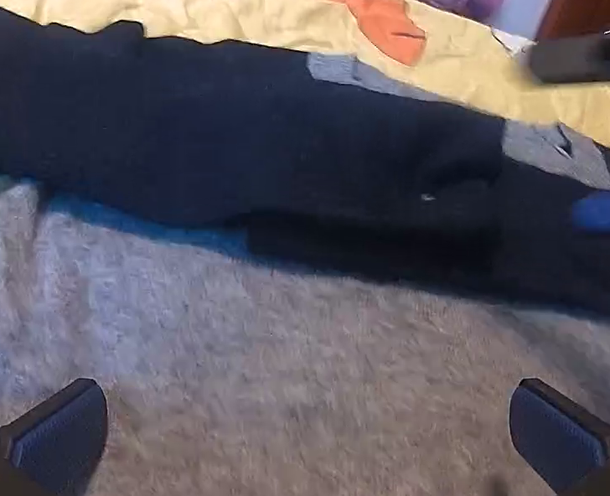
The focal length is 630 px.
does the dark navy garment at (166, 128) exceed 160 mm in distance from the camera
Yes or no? Yes.
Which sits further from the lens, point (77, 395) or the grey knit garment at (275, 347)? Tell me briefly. The grey knit garment at (275, 347) is further away.
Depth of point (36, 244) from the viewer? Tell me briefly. Around 176 mm.
